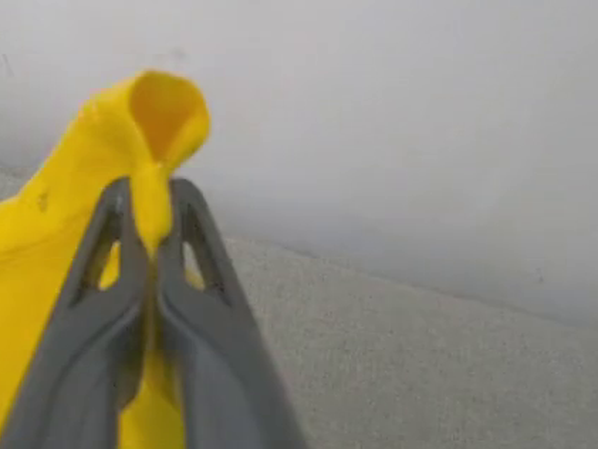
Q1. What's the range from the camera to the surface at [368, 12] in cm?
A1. 38.2 centimeters

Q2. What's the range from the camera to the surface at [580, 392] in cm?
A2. 36.7 centimeters

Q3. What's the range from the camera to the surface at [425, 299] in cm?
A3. 37.9 centimeters

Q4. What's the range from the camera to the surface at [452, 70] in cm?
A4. 40.5 centimeters

